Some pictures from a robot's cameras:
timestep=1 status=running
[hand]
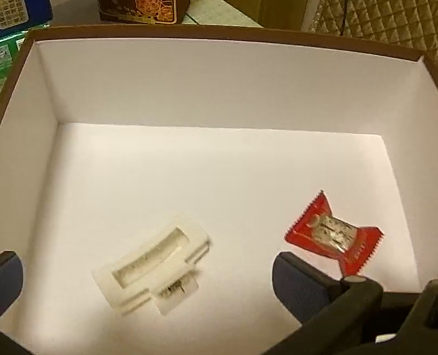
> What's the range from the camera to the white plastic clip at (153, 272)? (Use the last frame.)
Approx. 0.291m
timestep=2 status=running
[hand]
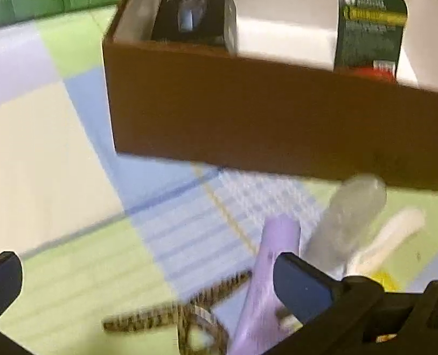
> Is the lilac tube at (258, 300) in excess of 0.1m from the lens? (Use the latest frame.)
Yes
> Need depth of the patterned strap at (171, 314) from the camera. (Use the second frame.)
Approx. 0.275m
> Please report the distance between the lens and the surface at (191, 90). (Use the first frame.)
Approx. 0.350m
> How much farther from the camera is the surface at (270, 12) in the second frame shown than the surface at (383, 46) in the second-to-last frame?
0.166m
